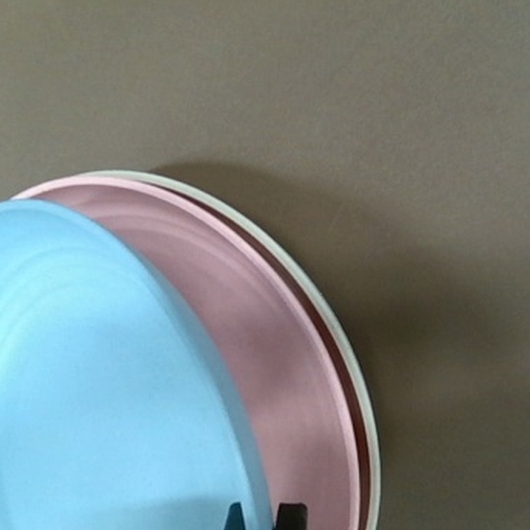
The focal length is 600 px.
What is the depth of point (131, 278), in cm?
19.1
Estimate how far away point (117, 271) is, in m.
0.194
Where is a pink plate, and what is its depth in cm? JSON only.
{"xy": [288, 356], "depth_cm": 20.3}
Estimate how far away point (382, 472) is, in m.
0.204
